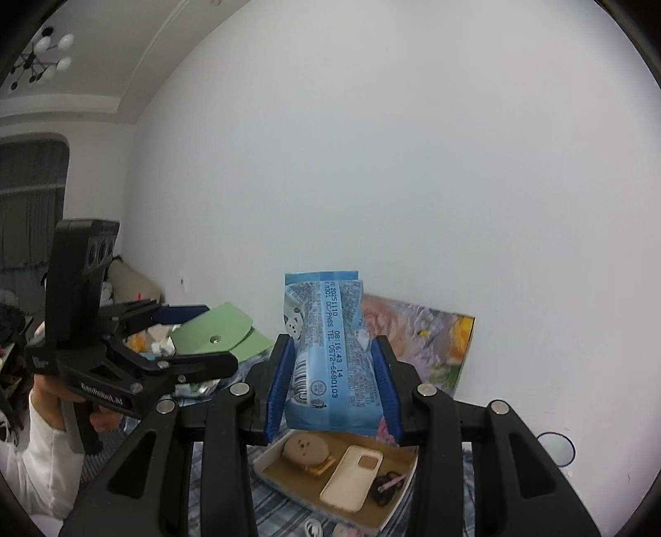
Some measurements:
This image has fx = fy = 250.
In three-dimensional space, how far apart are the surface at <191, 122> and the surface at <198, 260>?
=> approximately 74.0 centimetres
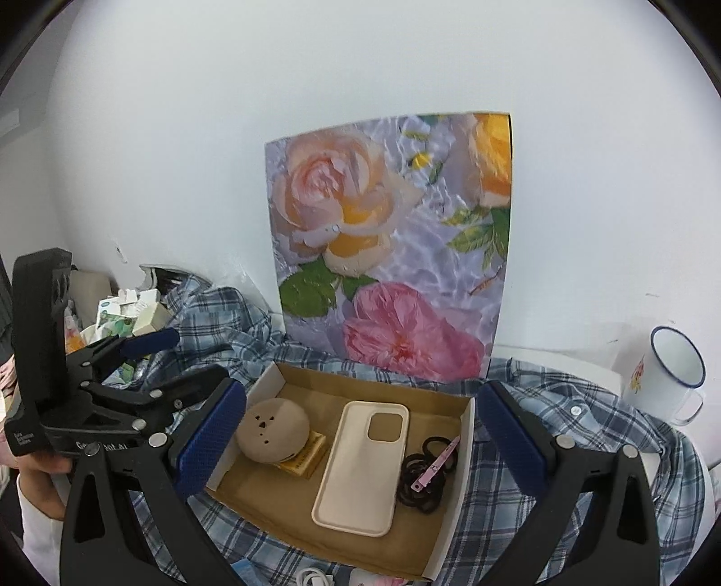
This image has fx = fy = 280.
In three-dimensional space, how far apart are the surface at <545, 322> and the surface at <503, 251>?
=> approximately 15.5 centimetres
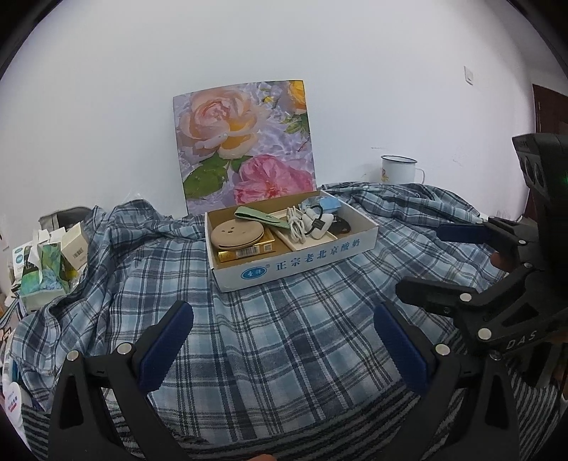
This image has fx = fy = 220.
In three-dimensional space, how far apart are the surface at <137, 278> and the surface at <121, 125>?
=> approximately 36.8 centimetres
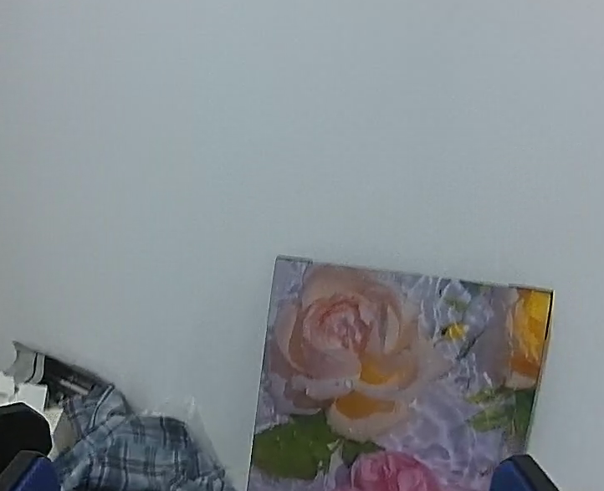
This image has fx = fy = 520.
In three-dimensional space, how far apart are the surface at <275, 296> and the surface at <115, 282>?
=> approximately 27.4 centimetres
